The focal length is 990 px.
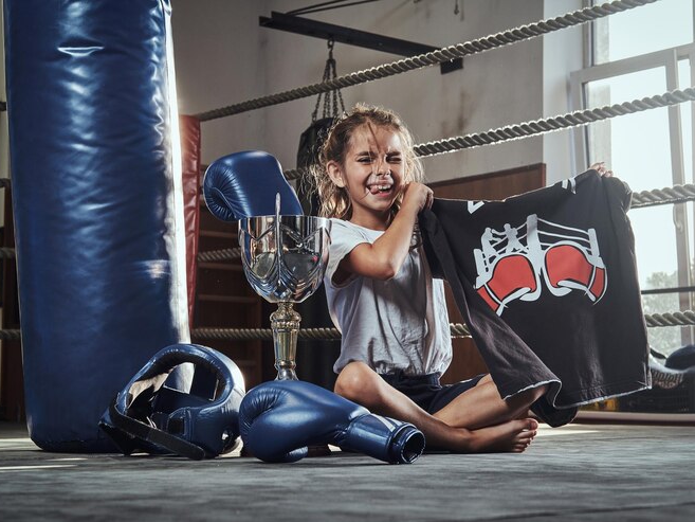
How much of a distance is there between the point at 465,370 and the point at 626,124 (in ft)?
4.91

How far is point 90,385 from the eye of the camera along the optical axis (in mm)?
1601

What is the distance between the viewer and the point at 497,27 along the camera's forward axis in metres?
5.17

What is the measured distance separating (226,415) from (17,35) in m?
0.78

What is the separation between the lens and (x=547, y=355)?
1.65 metres

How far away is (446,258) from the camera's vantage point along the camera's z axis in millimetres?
1697

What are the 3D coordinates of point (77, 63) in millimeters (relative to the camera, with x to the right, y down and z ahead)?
(-453, -332, 1673)

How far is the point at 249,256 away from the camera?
1529mm

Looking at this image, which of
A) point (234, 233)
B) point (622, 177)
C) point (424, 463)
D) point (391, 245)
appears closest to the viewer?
point (424, 463)

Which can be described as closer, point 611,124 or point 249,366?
point 611,124

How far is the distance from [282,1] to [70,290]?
193 inches

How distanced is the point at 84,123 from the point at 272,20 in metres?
3.35

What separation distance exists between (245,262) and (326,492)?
26.1 inches

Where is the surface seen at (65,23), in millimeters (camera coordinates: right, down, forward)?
(-477, -400, 1682)

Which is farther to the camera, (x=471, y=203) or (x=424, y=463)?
(x=471, y=203)

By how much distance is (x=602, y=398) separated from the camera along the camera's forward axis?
161 centimetres

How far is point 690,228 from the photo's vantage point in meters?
4.65

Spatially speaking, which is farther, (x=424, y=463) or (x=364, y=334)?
(x=364, y=334)

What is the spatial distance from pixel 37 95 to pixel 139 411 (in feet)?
1.90

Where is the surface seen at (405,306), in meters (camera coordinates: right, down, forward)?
(0.10, 0.08, 1.71)

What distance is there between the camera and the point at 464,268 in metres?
1.73

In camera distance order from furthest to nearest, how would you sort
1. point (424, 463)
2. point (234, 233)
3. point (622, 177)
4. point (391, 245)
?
point (234, 233) → point (622, 177) → point (391, 245) → point (424, 463)

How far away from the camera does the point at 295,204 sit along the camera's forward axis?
1.67 meters
